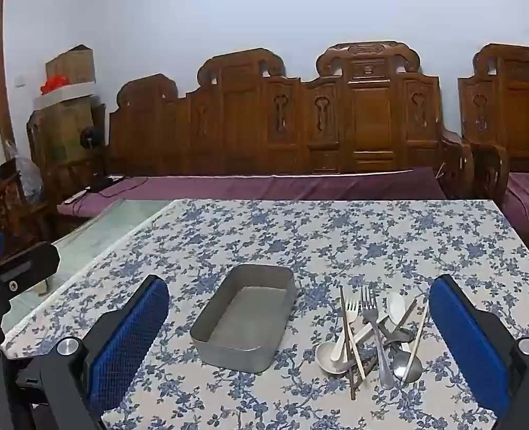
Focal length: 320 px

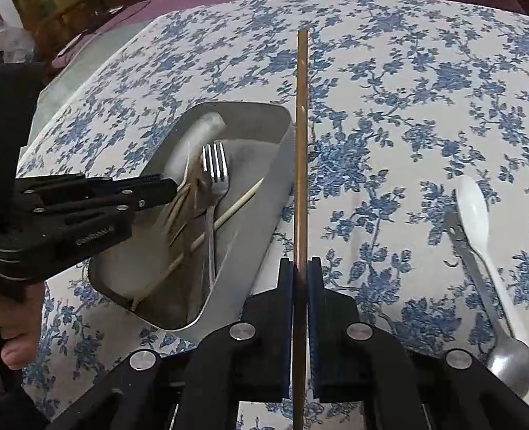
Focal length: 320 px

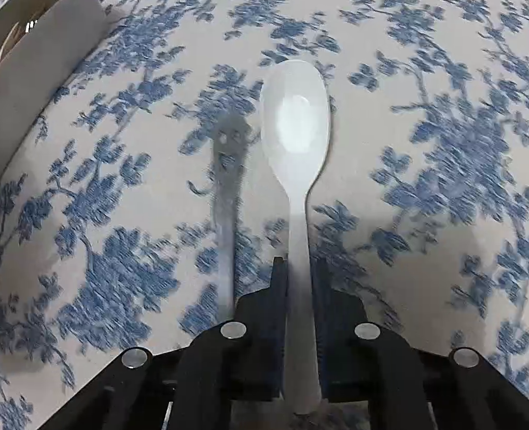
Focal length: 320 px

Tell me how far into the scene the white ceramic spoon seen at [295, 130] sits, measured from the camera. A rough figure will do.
Its depth is about 15 cm.
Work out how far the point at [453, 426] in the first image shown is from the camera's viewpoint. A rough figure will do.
It's roughly 28 cm from the lens.
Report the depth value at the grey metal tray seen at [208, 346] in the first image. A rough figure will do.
Maybe 43 cm.
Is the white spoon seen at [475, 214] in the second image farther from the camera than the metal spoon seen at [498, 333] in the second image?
Yes
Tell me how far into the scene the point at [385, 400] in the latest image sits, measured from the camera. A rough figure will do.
Roughly 6 cm.
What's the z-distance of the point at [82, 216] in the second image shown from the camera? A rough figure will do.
15 cm.
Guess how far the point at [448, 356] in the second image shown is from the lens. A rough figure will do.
Its depth is about 6 cm.
